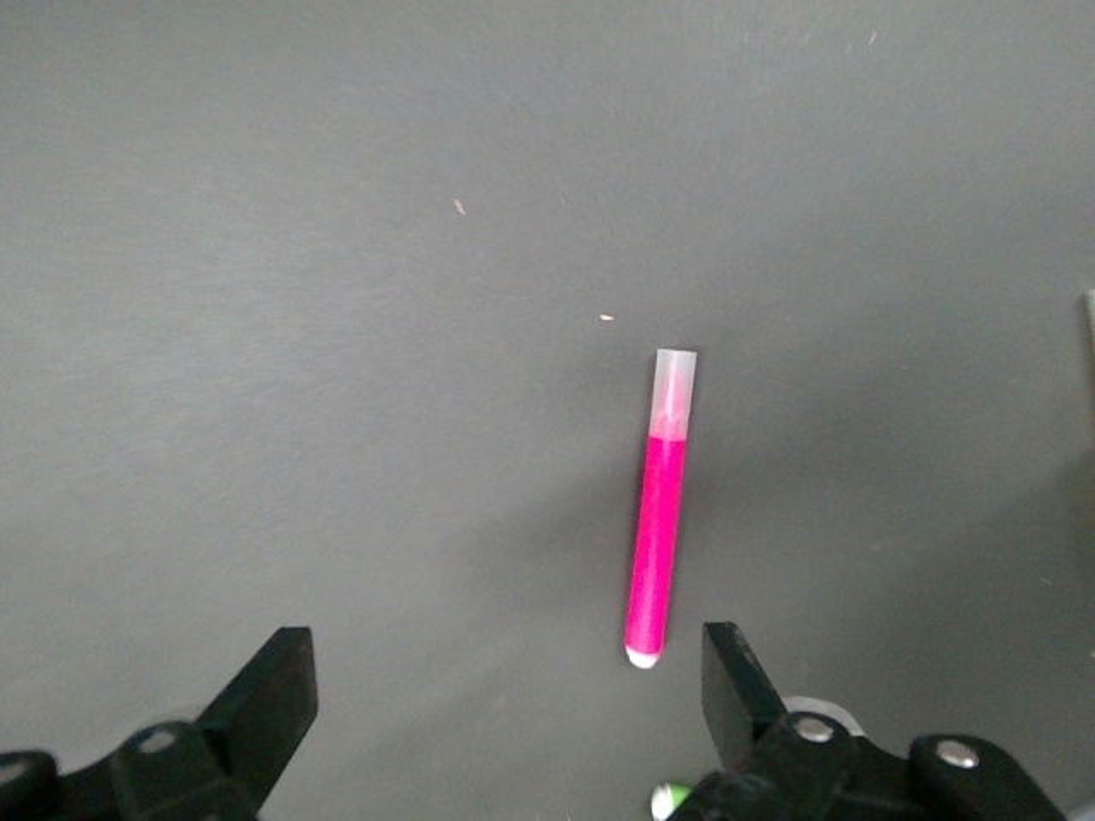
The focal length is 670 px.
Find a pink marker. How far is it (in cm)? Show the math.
Location: (659, 515)
Opposite edges: (641, 668), (676, 352)
Size in pixels = √((676 − 641)² + (668 − 352)²) = 318 px
Real size ≈ 13.4 cm
Depth = focal length × real size / size in pixels = 670 × 13.4 / 318 = 28.2 cm
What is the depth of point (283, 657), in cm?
13.4
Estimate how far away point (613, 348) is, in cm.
27.2
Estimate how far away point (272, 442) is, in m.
0.270
